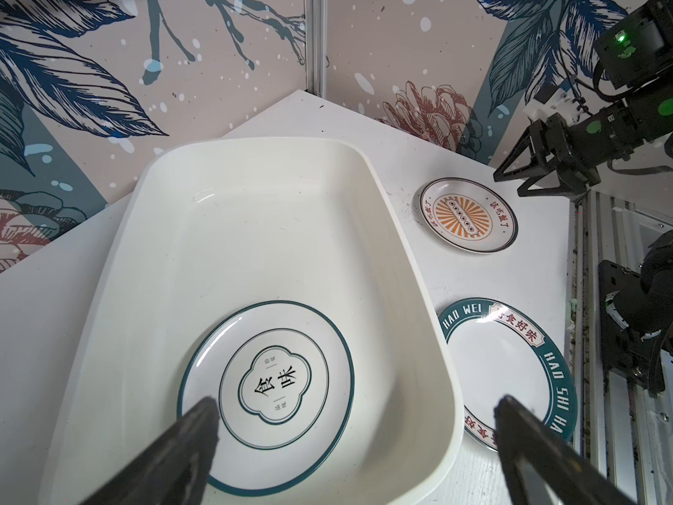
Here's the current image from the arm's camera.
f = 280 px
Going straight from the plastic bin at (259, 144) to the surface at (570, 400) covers 54.1 centimeters.
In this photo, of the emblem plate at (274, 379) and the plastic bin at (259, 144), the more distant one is the plastic bin.
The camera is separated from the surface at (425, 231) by 48.9 centimeters.
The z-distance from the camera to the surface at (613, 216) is 54.4 centimeters.
